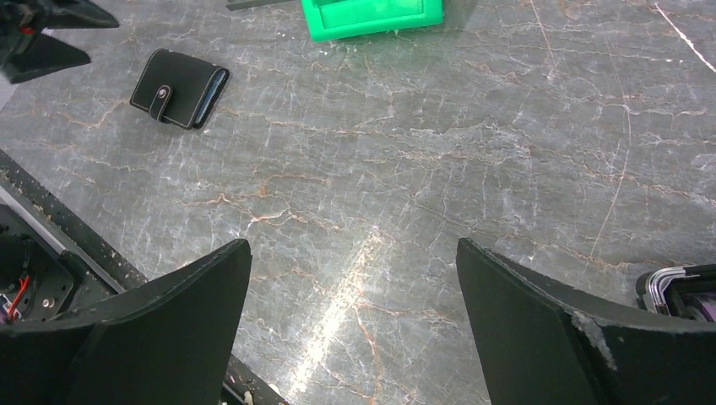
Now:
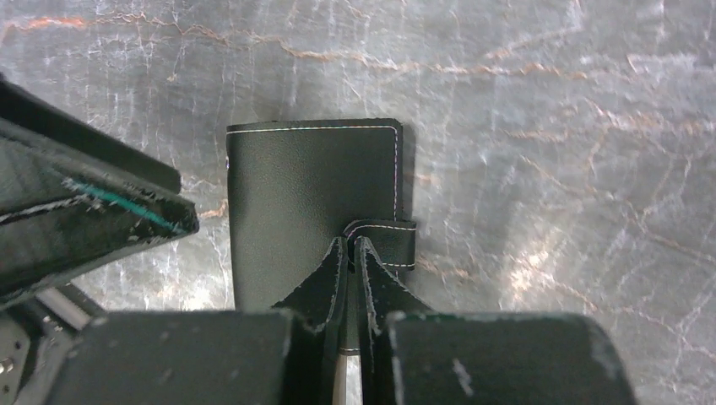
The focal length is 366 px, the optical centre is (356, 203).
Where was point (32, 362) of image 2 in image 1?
[70, 301]
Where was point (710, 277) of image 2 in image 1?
[441, 223]
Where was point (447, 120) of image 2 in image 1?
[336, 153]
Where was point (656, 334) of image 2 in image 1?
[420, 252]
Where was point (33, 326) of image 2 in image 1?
[77, 276]
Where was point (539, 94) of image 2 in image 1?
[375, 143]
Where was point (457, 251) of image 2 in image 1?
[335, 216]
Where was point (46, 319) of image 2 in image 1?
[87, 272]
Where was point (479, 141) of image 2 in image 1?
[349, 163]
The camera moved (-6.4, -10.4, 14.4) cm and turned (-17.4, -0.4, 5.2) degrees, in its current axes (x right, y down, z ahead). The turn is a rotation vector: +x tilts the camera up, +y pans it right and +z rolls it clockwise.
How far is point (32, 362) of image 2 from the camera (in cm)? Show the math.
In image 1: (70, 301)
Lens distortion: small
Without the rotation = (70, 301) rotated by (17.4, 0.4, -5.2) degrees = (91, 212)
Disparity in y = 212 − 362 = -150 px
Pixels from centre = 212 − 203 = 9 px
Depth = (focal length × move down − pixels from centre × move ahead) / disparity = (366 × (-10.4) − 9 × 14.4) / (-150) = (-3806.4 − 129.6) / (-150) = -3936 / (-150) = 26.2 cm
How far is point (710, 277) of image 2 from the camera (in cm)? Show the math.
In image 1: (441, 223)
Lens distortion: small
Without the rotation = (441, 223) rotated by (17.4, 0.4, -5.2) degrees = (443, 102)
Disparity in x = 443 − 710 = -267 px
Pixels from centre = 443 − 356 = 87 px
Depth = (focal length × move right − pixels from centre × move ahead) / disparity = (366 × (-6.4) − 87 × 14.4) / (-267) = (-2342.4 − 1252.8) / (-267) = -3595.2 / (-267) = 13.5 cm
